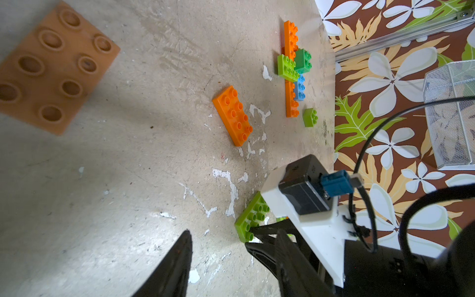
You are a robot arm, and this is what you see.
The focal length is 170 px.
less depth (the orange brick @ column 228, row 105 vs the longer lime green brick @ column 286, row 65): The orange brick.
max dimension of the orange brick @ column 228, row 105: 61 mm.
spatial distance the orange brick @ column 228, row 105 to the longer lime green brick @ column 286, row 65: 162 mm.
